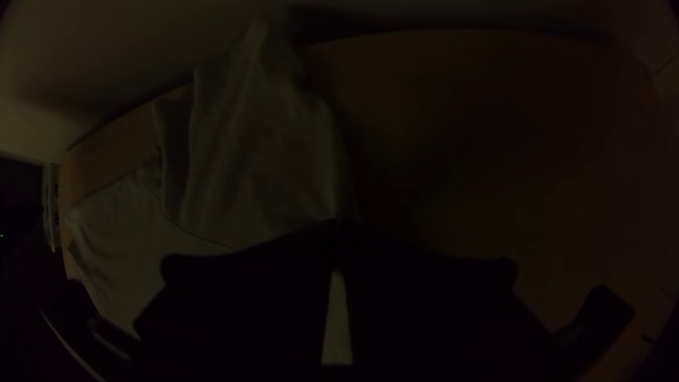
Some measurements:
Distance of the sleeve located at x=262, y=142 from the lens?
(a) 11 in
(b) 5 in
b
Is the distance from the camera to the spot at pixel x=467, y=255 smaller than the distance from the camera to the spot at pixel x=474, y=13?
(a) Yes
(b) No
a
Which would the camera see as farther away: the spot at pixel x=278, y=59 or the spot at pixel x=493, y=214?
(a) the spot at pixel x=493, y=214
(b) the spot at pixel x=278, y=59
b
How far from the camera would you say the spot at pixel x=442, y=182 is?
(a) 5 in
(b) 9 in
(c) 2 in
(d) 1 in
a
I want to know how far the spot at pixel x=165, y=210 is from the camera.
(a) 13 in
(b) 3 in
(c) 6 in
c
